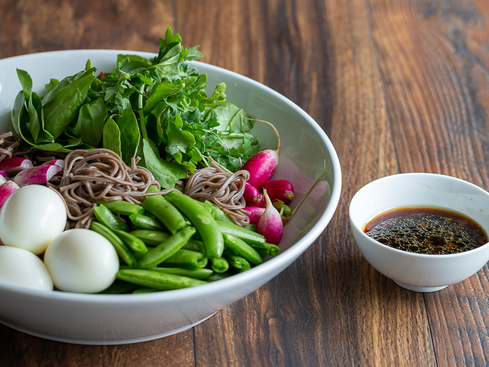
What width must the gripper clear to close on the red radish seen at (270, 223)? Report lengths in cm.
1.7 cm.
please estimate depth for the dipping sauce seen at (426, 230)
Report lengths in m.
0.534 m.
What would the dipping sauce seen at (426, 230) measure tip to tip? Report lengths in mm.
88 mm.
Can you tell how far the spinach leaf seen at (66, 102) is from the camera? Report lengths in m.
0.549 m.
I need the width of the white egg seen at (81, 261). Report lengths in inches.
1.8 in.
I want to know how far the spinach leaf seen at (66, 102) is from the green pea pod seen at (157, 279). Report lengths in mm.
179 mm.
